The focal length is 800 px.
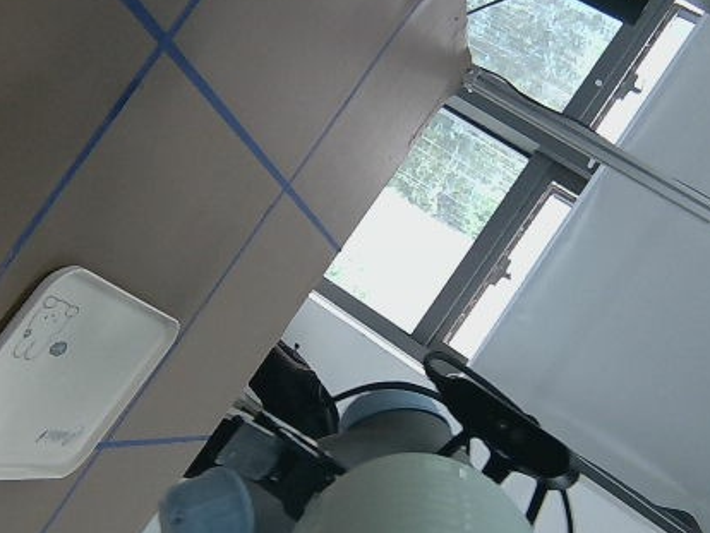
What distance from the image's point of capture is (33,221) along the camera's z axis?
0.612 m

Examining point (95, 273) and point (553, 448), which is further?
point (95, 273)

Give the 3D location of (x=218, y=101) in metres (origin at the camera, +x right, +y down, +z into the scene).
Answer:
(-0.128, -0.154, 0.750)

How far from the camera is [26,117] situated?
1.782 feet

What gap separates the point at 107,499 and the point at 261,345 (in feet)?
1.128

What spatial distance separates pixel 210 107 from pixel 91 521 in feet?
2.185

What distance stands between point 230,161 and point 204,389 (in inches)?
18.86

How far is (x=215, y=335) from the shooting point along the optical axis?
3.619ft

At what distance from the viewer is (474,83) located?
1403 mm

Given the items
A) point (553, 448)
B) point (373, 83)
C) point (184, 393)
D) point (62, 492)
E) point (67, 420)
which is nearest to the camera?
point (553, 448)

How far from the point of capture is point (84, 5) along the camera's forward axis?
53.1cm

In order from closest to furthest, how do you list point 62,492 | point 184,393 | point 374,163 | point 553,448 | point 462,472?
point 462,472
point 553,448
point 62,492
point 184,393
point 374,163

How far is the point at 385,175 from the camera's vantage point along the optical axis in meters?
1.357

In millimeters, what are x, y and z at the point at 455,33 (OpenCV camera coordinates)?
(154, -357, 1234)

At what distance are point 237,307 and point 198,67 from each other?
0.484 metres

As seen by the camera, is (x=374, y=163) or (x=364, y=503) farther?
(x=374, y=163)

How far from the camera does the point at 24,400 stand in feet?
2.460

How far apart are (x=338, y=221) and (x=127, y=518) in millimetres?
574

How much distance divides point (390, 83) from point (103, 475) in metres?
0.660

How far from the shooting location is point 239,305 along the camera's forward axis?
1.115 metres

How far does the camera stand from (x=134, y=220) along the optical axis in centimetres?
74.1

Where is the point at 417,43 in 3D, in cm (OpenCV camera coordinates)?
(8.7, -30.9, 111.8)

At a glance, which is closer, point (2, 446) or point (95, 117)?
point (95, 117)
